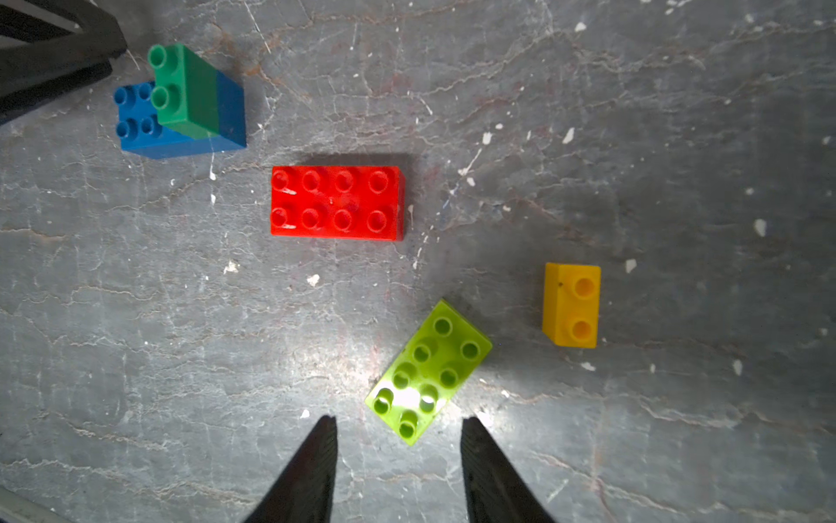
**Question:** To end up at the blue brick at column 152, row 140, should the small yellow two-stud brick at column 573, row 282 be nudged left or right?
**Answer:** left

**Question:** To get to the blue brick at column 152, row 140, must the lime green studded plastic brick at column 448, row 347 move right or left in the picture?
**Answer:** left

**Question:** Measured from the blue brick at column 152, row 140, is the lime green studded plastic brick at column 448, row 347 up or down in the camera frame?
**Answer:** down

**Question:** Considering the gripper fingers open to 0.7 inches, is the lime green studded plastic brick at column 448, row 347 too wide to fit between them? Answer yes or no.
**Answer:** yes

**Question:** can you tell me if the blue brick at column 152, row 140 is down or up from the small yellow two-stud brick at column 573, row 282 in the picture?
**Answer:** up

